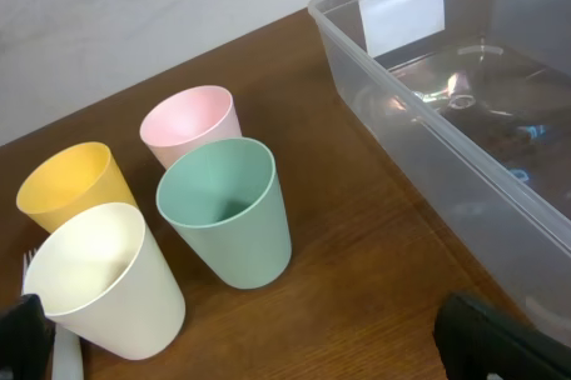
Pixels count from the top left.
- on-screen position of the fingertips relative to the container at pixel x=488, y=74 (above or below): below
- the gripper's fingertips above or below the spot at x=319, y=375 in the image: above
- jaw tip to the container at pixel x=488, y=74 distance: 15 in
